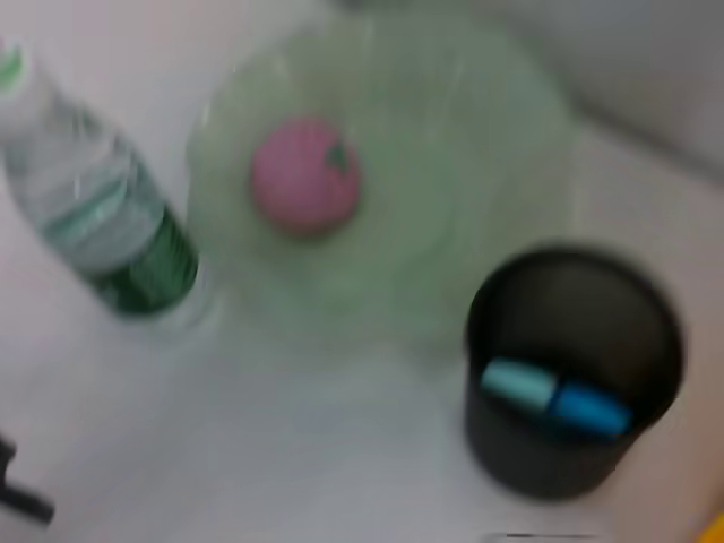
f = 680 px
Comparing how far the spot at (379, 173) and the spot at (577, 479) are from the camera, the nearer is the spot at (577, 479).
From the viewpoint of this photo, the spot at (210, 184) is 15.5 inches away.
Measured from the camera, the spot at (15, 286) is 17.0 inches away.
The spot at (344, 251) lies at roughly 16.4 inches from the camera.
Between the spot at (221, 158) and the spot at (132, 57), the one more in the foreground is the spot at (221, 158).
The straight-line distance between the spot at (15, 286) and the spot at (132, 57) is 7.7 inches.
